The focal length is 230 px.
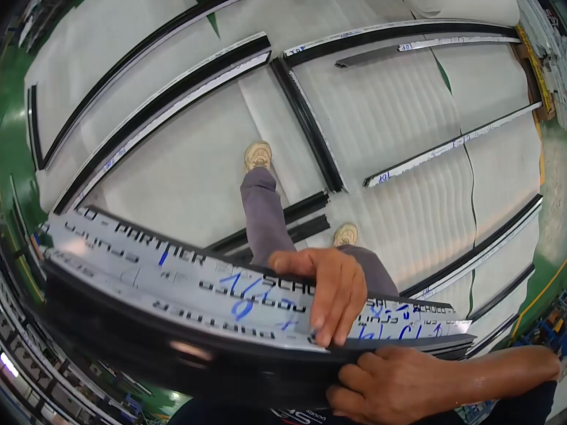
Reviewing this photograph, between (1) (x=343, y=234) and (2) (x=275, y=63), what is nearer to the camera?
(2) (x=275, y=63)

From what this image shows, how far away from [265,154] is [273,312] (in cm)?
80.2

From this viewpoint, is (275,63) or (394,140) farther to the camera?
(394,140)

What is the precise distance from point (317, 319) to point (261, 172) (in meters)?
0.810

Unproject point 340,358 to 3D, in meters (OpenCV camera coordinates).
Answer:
(0.061, 0.161, 0.204)

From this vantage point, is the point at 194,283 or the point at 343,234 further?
the point at 343,234

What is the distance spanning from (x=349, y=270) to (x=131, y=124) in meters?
1.247

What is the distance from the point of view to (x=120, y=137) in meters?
0.969

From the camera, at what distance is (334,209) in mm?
1087

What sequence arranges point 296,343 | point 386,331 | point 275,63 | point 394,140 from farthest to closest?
1. point 394,140
2. point 275,63
3. point 386,331
4. point 296,343

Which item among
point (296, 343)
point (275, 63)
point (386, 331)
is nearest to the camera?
point (296, 343)

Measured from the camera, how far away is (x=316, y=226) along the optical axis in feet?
3.607

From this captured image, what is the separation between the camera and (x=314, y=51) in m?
0.840

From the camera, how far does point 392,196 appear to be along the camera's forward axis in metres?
1.052

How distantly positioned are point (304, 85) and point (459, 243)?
4.411 ft

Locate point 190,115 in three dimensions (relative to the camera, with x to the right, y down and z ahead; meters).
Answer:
(-0.456, -0.473, 0.954)

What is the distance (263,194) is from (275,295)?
649 millimetres

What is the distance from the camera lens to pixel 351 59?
84.7 centimetres

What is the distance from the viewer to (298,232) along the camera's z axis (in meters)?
1.114

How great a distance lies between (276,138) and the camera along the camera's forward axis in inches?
39.22

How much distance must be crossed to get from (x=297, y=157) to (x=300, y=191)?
16.1cm

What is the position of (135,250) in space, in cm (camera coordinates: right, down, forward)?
(-15.7, 4.0, 19.8)

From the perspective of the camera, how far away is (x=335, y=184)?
1016 mm
